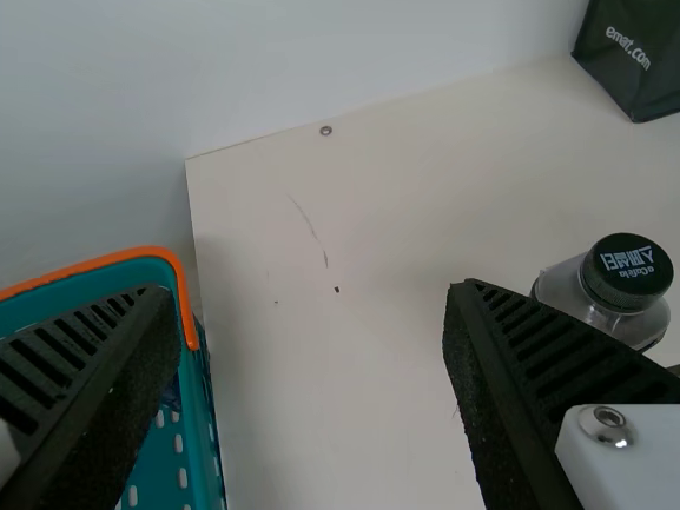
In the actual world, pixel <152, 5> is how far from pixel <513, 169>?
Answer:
37.5 cm.
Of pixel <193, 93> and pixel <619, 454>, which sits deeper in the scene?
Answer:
Pixel <193, 93>.
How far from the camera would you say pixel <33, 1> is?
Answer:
37.1 cm.
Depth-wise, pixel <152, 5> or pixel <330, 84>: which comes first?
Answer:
Pixel <152, 5>.
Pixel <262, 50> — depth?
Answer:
45.5 cm.
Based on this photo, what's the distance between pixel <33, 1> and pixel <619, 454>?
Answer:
48.3 cm.
